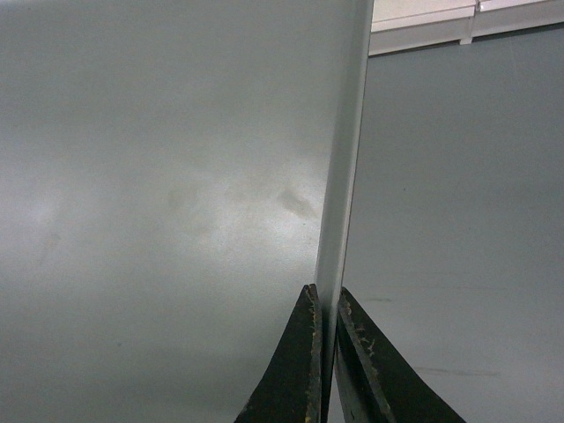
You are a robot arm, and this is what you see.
[INFO] closer to viewer point <42, 334> vs point <48, 19>: point <42, 334>
[INFO] farther item, point <139, 54> vs point <142, 263>: point <139, 54>
[INFO] camera depth of point <40, 270>: 12.9 centimeters
[INFO] viewer distance to point <193, 304>: 11.8 centimeters
[INFO] point <255, 47> distance to camera: 14.4 centimeters
[INFO] 3D distance between point <193, 304> and point <42, 334>: 5.7 centimeters
